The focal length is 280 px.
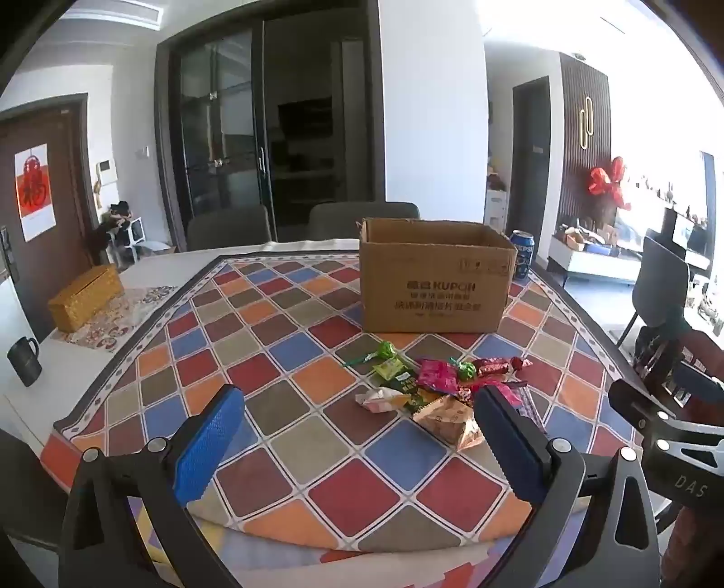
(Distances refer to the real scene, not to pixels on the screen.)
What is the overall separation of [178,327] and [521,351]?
24.21 inches

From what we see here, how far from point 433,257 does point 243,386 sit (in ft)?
1.017

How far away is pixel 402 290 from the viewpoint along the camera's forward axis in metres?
0.390

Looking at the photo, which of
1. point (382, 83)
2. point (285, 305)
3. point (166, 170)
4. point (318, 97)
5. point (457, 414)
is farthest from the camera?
point (318, 97)

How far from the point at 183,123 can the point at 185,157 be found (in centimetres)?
26.1

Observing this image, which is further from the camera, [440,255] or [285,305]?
[285,305]

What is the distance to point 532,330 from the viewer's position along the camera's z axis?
1.381 feet

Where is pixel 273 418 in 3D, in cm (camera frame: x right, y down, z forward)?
(-10.1, 13.2, 30.1)

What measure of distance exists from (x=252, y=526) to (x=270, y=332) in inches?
12.33

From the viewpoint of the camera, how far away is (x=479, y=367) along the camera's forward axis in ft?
1.112

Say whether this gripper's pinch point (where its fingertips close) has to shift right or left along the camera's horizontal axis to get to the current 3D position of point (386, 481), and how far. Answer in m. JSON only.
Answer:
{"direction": "right", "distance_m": 0.028}

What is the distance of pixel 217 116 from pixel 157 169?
0.562 m

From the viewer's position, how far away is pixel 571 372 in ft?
1.061

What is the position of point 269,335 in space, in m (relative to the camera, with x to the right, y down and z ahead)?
(-0.147, 0.046, 0.441)

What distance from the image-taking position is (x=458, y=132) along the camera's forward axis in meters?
1.225

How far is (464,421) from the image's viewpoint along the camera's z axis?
0.242 metres

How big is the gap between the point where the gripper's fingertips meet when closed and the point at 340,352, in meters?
0.276

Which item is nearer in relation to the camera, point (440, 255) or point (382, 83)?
point (440, 255)

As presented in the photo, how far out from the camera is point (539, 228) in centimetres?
258.6

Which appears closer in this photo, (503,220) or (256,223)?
(256,223)

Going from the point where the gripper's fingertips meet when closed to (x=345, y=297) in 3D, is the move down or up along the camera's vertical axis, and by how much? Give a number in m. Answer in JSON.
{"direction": "up", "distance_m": 0.054}

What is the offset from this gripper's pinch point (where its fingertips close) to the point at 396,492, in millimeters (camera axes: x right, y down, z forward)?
(37, 141, 90)

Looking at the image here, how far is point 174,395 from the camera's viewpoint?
321mm

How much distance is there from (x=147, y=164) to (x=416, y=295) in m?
2.107

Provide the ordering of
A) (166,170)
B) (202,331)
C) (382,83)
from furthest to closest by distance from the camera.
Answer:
(166,170) → (382,83) → (202,331)

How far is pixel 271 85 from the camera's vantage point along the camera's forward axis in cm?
180.5

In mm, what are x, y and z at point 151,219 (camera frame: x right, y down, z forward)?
(-1533, -654, 1572)
